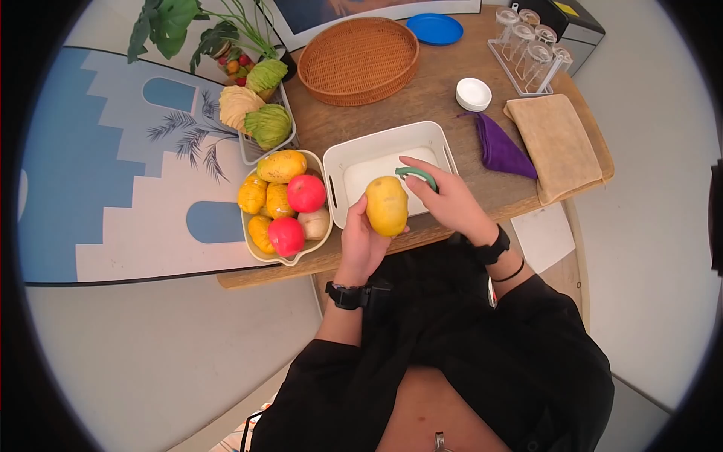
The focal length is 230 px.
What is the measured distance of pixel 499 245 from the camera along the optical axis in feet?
0.962

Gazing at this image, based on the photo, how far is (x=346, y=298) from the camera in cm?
34.4

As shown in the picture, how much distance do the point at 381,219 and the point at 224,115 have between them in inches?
17.77

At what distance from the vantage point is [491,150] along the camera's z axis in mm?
462

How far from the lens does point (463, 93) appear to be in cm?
47.2

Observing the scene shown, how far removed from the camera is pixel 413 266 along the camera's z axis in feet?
2.000

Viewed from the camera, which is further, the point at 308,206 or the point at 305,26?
the point at 305,26

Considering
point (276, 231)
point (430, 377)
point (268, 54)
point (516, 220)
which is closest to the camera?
point (430, 377)

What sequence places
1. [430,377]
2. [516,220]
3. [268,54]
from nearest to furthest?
[430,377], [268,54], [516,220]

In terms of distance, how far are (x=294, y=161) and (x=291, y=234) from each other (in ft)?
0.468

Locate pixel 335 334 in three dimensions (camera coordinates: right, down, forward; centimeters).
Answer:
(-6.3, 18.6, 34.0)

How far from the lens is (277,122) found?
16.68 inches

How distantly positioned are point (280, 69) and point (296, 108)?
0.141 metres

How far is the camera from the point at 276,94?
1.989 ft

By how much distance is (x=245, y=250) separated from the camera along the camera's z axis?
0.451 meters

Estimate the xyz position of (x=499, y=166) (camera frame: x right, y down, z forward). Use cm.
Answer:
(28.6, -12.0, 46.7)

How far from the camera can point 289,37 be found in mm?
558

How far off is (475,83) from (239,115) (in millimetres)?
573

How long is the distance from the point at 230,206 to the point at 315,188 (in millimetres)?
224

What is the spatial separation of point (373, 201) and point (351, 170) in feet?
0.741

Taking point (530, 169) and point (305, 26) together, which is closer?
point (530, 169)

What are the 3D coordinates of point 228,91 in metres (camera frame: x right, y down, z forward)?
(-0.354, -0.308, 0.416)

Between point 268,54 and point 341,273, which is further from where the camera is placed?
point 268,54
